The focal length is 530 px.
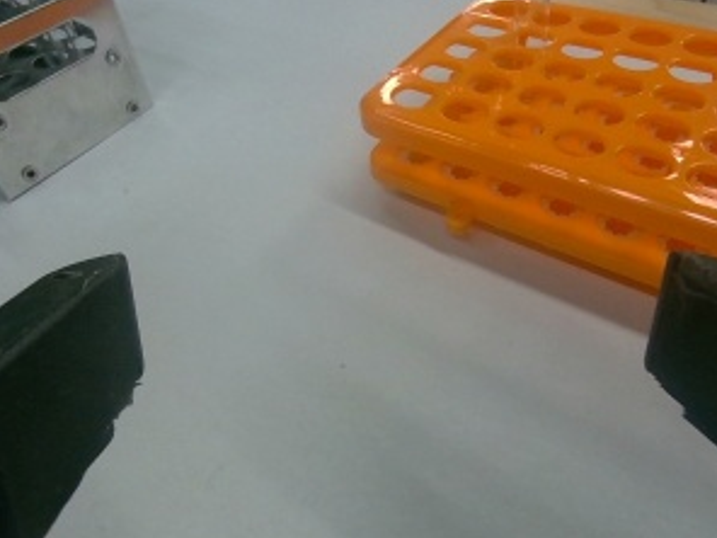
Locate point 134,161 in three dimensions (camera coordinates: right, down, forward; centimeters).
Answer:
(-12.2, -5.9, 28.6)

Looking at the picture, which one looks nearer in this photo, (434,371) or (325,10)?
(434,371)

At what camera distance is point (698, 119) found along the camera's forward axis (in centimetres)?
19.1

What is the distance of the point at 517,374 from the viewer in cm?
18.4

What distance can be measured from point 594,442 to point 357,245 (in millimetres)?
119

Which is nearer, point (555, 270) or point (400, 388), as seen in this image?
point (400, 388)

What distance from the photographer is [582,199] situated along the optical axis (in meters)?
0.182

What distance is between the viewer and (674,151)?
181mm

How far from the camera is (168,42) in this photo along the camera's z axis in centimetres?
38.0

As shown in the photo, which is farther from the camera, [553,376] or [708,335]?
[553,376]

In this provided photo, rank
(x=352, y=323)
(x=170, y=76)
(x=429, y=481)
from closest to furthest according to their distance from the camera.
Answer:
(x=429, y=481) → (x=352, y=323) → (x=170, y=76)

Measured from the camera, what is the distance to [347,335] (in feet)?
0.656

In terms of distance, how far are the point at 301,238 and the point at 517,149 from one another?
10.0 cm

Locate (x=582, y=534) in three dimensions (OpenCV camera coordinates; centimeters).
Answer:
(6.4, 7.5, 14.8)

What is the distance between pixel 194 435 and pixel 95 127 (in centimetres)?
20.2

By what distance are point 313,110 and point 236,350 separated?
0.163m

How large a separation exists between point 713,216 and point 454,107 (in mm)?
100

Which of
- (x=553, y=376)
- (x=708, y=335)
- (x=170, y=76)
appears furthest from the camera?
(x=170, y=76)

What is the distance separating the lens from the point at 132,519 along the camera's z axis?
16.0 centimetres

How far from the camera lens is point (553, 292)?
0.677ft

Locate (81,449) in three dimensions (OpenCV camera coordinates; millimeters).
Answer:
(-37, 24, 70)

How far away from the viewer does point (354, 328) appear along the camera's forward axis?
20.2cm

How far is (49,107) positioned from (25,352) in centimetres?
25.8
